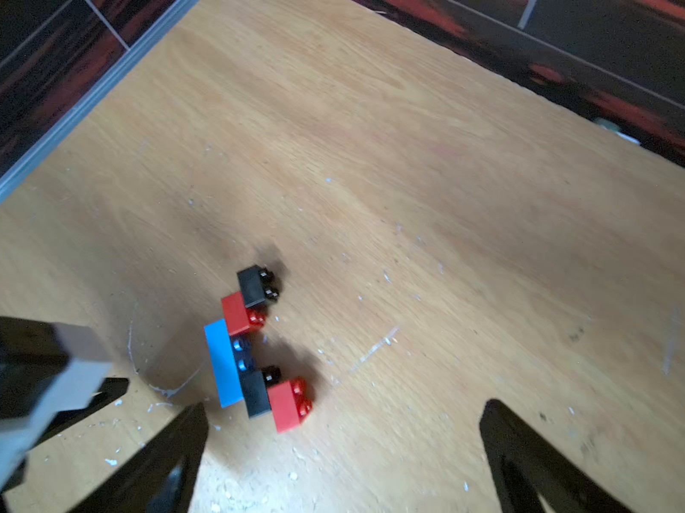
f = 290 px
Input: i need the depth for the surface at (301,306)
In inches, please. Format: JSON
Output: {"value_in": 10.7}
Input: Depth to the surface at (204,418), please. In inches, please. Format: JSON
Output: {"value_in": 3.8}
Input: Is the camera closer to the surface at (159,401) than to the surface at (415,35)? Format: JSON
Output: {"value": true}
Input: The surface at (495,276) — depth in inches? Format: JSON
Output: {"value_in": 10.5}
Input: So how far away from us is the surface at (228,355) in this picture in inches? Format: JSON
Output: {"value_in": 9.3}
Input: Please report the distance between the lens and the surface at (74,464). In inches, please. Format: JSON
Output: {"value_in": 10.1}
